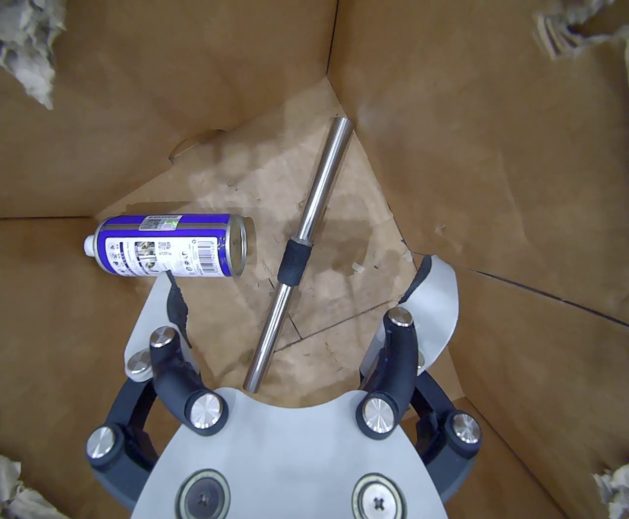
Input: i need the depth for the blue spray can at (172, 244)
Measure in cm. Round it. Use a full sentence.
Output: From where the picture was taken, the blue spray can at (172, 244) is about 15 cm away.
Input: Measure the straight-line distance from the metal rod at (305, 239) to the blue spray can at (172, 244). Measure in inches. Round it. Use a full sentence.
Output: The metal rod at (305, 239) and the blue spray can at (172, 244) sit about 3 in from each other.
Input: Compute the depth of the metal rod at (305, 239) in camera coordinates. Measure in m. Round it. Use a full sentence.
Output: In camera coordinates, the metal rod at (305, 239) has a depth of 0.18 m.
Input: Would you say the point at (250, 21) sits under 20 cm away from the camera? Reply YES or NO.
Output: YES
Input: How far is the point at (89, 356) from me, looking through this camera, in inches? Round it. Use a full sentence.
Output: The camera is separated from the point at (89, 356) by 6 in.
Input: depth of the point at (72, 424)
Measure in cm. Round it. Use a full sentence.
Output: The estimated depth of the point at (72, 424) from the camera is 12 cm.
